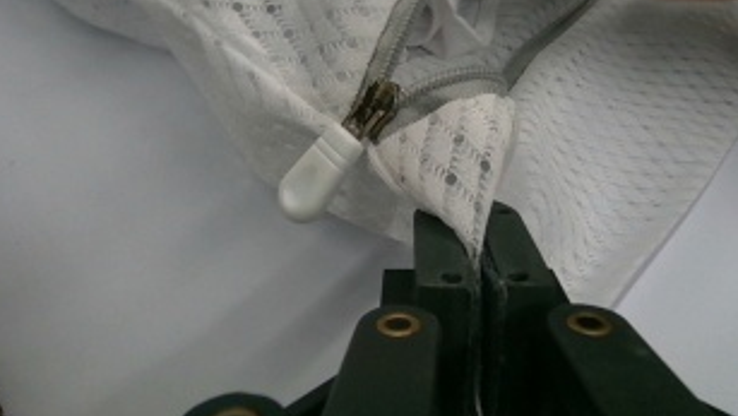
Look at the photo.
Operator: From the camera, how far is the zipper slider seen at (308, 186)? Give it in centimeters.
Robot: About 9.9 centimeters
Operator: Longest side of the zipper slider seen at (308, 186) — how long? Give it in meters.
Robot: About 0.032 meters
